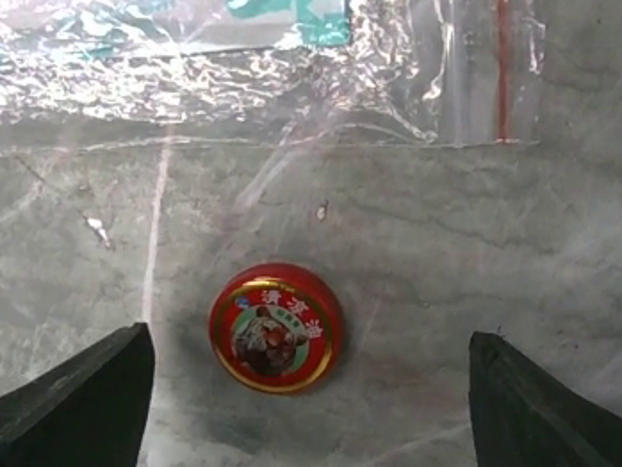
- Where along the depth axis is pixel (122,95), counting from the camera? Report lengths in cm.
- Pixel (122,95) sits about 14.8 cm away.
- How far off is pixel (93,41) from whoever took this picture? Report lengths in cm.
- The depth is 14.3 cm.
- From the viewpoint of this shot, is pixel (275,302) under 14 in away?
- yes
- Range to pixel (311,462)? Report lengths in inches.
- Around 6.5 in.
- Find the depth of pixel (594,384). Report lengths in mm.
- Somewhere near 149 mm.
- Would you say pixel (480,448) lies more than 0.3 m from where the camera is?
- no
